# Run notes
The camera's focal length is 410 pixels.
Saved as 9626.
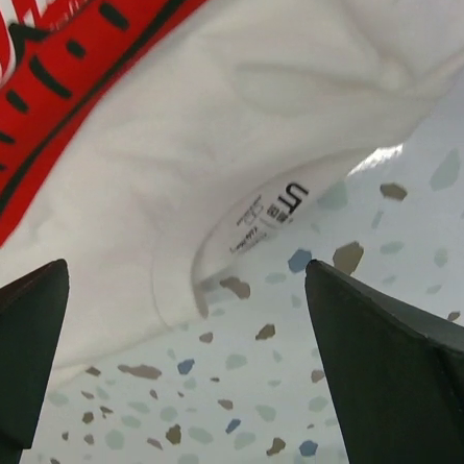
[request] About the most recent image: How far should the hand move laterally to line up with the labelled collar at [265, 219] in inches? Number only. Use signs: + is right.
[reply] +1.6
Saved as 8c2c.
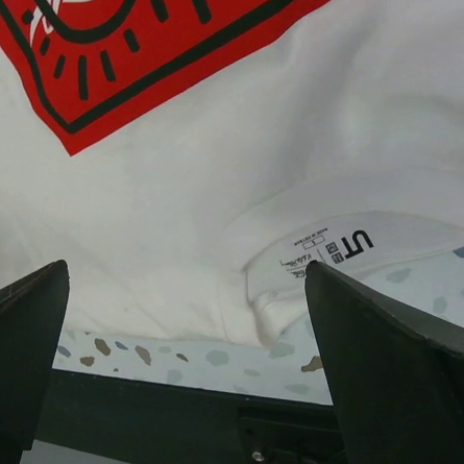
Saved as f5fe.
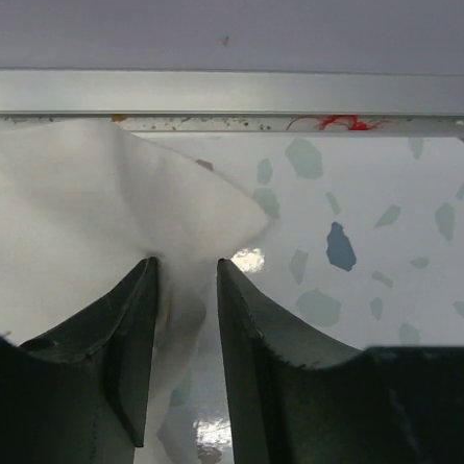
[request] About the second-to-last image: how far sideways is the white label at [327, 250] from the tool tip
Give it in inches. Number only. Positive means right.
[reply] +3.2
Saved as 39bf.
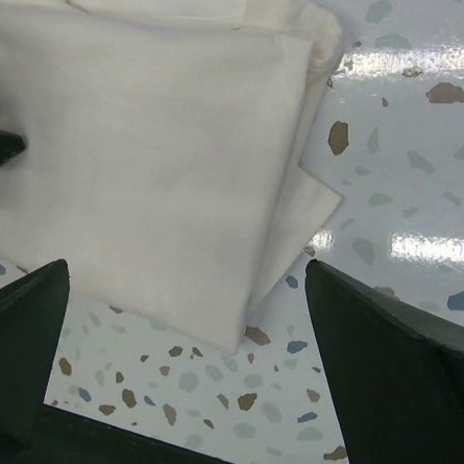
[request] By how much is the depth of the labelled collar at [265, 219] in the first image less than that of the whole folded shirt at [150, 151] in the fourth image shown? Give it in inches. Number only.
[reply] 2.5
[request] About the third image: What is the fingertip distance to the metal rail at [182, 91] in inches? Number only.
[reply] 3.6
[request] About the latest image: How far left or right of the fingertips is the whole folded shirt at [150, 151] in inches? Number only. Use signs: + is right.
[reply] -1.0
